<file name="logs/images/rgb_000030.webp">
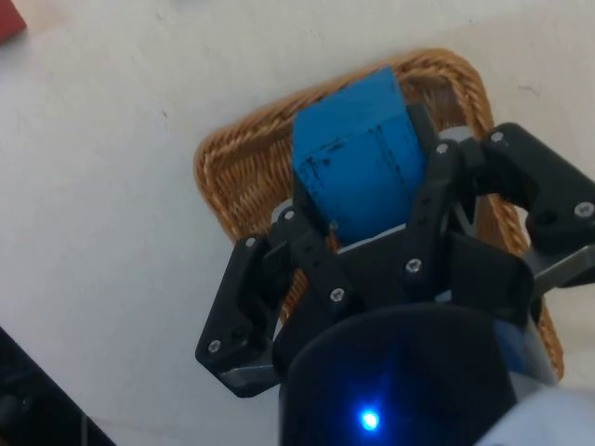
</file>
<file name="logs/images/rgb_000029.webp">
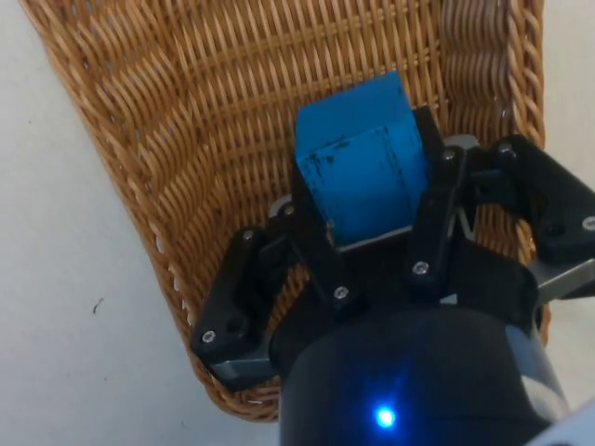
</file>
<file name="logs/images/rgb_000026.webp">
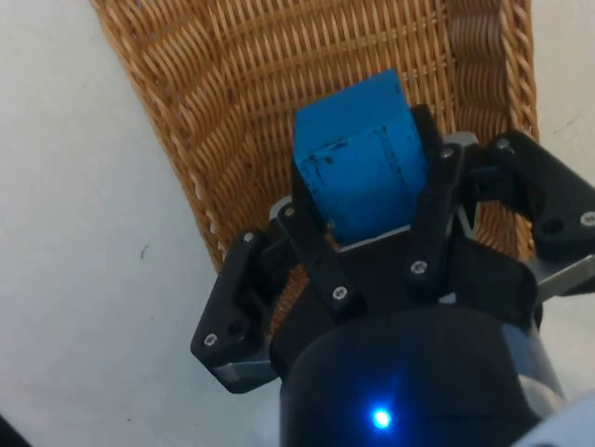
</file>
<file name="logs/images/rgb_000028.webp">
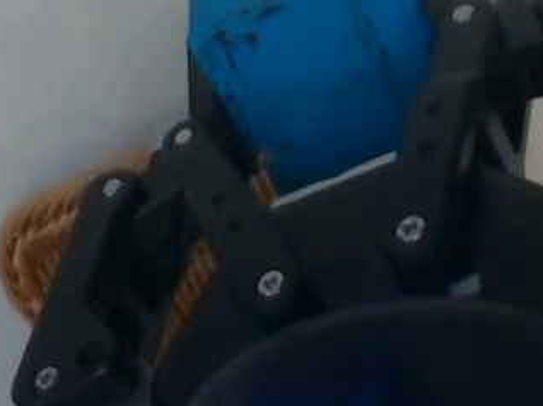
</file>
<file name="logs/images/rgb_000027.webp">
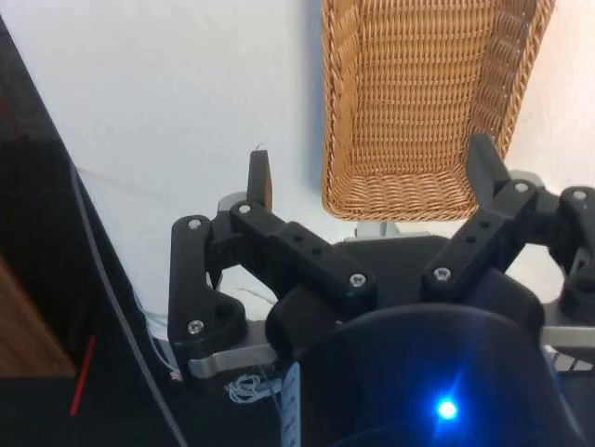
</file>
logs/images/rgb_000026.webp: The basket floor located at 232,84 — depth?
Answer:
32.6 cm
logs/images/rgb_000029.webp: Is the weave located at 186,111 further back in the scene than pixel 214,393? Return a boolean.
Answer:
false
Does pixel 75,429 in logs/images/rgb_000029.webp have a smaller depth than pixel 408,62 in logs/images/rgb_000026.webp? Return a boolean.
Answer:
false
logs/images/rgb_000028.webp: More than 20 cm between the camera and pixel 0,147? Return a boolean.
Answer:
true
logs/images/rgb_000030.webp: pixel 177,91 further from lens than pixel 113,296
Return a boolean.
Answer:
false
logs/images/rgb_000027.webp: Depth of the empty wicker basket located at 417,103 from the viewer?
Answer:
60.7 cm
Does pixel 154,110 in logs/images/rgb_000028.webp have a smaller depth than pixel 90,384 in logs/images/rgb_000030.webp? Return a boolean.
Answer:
true
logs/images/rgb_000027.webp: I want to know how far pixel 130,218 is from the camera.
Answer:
76.1 cm
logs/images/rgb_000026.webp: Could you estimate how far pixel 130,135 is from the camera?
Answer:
36.6 cm
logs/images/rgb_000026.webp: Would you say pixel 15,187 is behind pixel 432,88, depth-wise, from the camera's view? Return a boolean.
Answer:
true
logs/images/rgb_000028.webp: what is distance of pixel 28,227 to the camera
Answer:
37.6 cm
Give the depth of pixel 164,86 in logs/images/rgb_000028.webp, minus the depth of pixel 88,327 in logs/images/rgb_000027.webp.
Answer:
-93.7 cm
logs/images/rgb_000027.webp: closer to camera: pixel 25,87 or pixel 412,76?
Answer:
pixel 412,76
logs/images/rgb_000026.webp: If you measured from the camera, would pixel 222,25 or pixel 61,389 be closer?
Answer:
pixel 222,25
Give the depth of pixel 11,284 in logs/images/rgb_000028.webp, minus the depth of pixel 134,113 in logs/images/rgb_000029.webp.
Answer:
13.7 cm
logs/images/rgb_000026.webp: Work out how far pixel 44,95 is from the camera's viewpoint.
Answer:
35.3 cm
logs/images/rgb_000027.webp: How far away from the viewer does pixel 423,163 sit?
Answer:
67.2 cm
